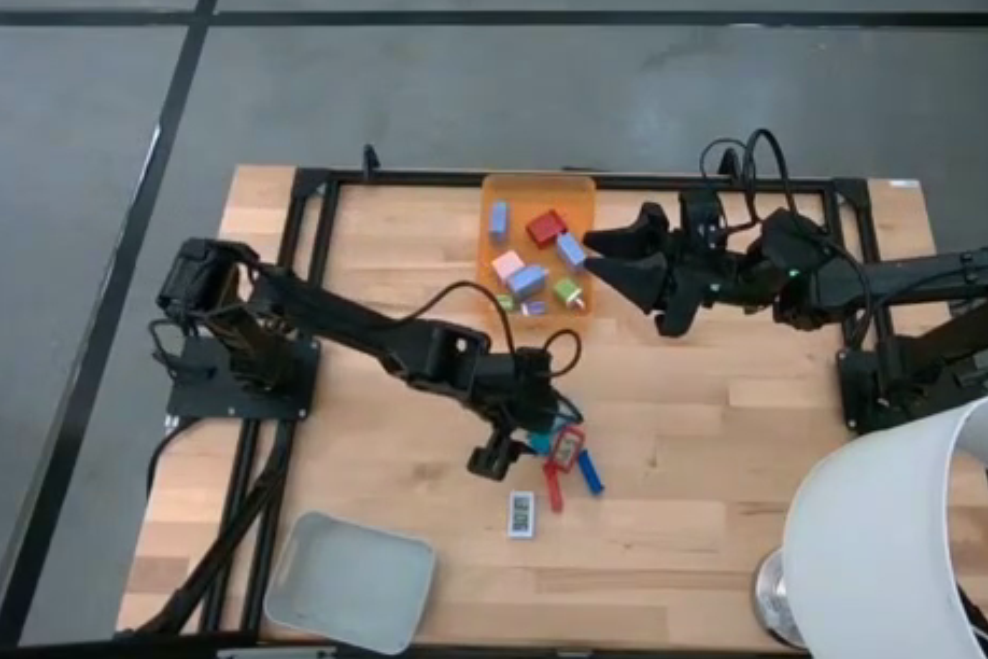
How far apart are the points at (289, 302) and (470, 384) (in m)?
0.21
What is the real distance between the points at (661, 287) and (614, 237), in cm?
9.7
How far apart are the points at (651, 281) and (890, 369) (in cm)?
44.2
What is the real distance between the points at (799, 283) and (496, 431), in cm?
42.5
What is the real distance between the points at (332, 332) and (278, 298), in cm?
6.3
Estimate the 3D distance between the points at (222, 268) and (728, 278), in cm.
51.4
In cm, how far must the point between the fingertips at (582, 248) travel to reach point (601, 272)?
3.9
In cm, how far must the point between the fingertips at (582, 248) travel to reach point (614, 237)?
4.7
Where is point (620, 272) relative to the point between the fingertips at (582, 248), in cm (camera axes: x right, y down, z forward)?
3.7, 2.5, -2.8
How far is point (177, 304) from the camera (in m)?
0.67
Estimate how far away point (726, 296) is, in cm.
70.4
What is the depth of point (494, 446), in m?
0.87
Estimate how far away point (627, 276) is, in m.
0.67
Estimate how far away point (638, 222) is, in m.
0.73
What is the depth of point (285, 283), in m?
0.68
